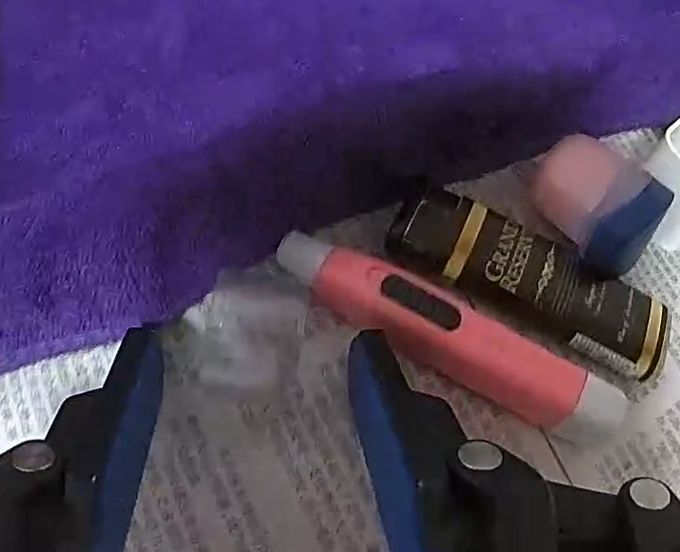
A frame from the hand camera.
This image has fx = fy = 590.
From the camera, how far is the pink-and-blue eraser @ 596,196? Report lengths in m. Around 0.138 metres.
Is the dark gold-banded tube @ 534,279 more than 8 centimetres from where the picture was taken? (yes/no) Yes.
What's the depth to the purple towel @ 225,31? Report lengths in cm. 16.7 centimetres.
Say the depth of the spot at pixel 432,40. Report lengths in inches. About 6.9 inches from the camera.
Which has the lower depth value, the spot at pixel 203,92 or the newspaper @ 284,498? Closer: the newspaper @ 284,498
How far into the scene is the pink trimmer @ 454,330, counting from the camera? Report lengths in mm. Roughly 123 millimetres.
